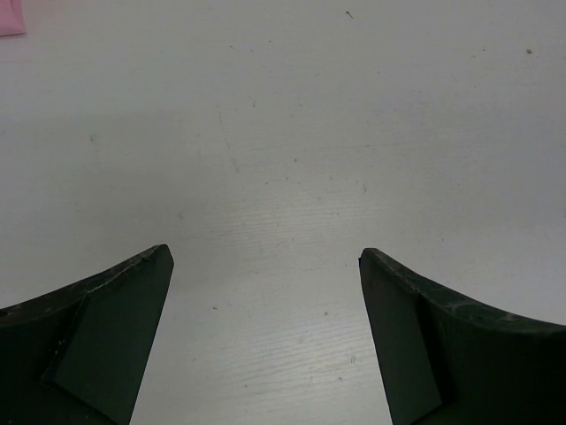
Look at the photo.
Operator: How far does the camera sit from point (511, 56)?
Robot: Approximately 371 millimeters.
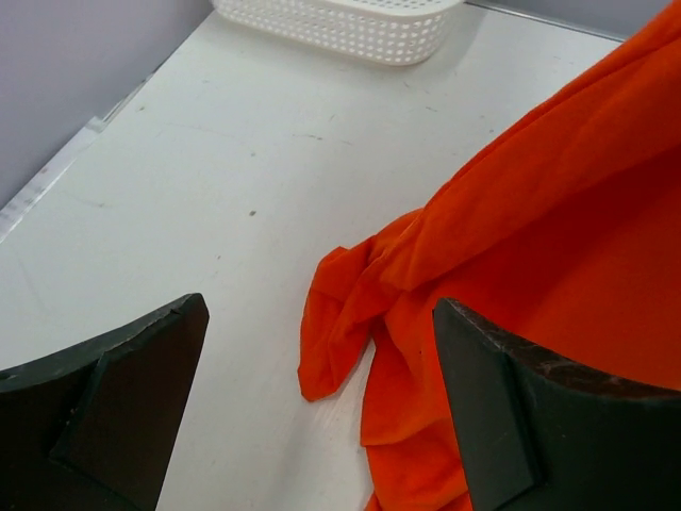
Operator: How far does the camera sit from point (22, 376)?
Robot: Approximately 78 millimeters.
